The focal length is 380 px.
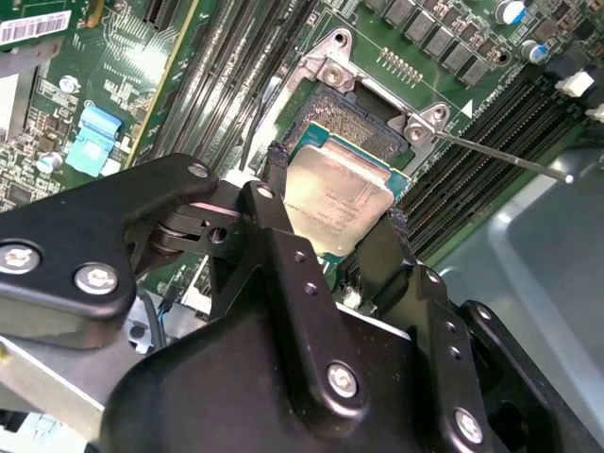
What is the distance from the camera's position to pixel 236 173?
0.12 m

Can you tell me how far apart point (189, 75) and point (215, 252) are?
95 millimetres

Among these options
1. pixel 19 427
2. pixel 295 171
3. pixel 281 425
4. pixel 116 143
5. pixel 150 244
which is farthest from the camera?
pixel 19 427

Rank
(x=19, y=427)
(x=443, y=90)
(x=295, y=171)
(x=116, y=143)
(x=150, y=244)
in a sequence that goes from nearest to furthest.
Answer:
1. (x=150, y=244)
2. (x=295, y=171)
3. (x=443, y=90)
4. (x=116, y=143)
5. (x=19, y=427)

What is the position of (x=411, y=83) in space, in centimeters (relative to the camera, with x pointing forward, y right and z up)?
(16.3, 4.8, 6.2)

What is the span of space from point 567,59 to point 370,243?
10.2 cm

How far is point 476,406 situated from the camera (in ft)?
0.24

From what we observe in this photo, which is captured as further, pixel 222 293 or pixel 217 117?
pixel 217 117

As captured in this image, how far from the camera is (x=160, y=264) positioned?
0.328ft

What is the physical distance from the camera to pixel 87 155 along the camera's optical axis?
0.18 meters

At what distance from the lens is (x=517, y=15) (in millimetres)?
139

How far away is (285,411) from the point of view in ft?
0.20

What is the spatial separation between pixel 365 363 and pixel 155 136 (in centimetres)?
14.4

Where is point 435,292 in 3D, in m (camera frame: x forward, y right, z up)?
(0.113, 0.041, -0.020)

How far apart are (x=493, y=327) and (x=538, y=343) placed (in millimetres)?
59

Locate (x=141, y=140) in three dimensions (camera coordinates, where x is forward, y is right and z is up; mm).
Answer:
(153, -65, 35)

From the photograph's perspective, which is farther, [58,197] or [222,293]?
[222,293]

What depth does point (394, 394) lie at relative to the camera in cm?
7.4

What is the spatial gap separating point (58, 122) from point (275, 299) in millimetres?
166

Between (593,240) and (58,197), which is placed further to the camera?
(593,240)

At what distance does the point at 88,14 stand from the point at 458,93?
154 millimetres

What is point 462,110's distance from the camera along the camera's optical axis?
16.9 cm

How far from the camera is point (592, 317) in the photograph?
0.14 meters
